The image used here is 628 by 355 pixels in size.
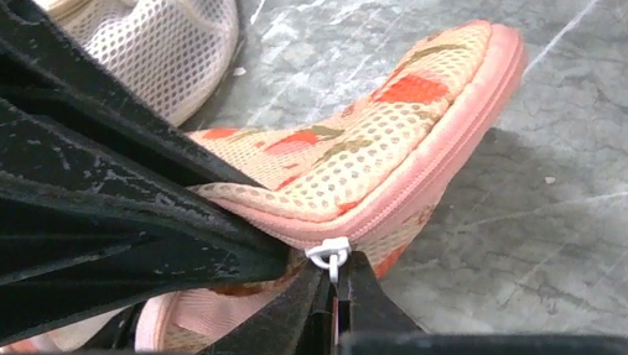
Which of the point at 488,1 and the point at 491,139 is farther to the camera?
the point at 488,1

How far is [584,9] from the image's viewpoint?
0.858ft

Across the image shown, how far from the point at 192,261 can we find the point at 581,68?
21.6cm

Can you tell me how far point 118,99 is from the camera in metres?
0.109

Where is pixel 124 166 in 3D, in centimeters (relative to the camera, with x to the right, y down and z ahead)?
(-3.5, -0.2, 10.5)

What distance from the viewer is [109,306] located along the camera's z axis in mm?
130

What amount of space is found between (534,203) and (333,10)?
6.68 inches

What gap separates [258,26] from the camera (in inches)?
13.96

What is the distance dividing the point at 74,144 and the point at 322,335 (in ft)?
0.179

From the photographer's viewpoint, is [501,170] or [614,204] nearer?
[614,204]

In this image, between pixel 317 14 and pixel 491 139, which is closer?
pixel 491 139

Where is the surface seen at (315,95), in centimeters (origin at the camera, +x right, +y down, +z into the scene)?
(0.2, -4.8, 31.9)

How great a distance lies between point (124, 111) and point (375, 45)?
0.735ft

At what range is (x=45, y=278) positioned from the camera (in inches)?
4.94

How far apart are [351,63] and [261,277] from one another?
20.2 centimetres

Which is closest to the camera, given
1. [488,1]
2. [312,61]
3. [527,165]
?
[527,165]

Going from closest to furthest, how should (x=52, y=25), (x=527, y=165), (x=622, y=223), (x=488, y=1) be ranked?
(x=52, y=25) → (x=622, y=223) → (x=527, y=165) → (x=488, y=1)

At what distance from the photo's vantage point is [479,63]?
0.475 ft

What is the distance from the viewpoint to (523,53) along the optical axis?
15.4 cm

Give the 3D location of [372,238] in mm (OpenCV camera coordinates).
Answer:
(14, 14, 126)

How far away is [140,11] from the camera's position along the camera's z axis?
30.8cm

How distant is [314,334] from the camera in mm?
88

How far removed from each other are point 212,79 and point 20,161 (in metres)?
0.254
